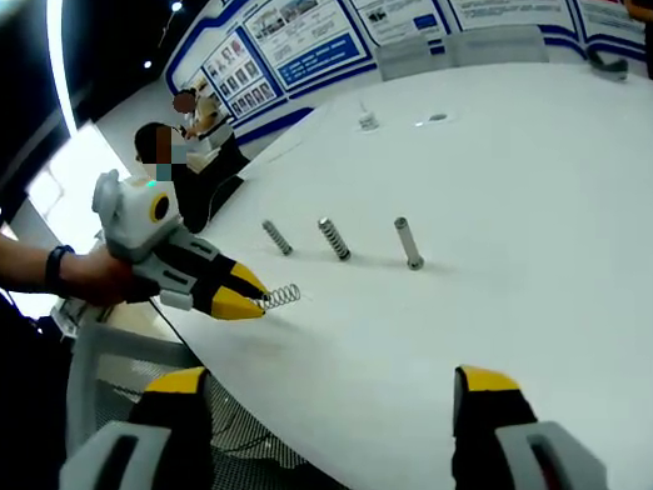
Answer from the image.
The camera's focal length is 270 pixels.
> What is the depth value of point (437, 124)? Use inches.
18.0
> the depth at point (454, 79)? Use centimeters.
65.6
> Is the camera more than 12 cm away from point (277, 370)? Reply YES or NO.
YES
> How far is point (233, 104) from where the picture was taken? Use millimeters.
3198
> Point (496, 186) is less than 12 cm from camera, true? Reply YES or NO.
NO
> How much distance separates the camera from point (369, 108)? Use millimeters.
747
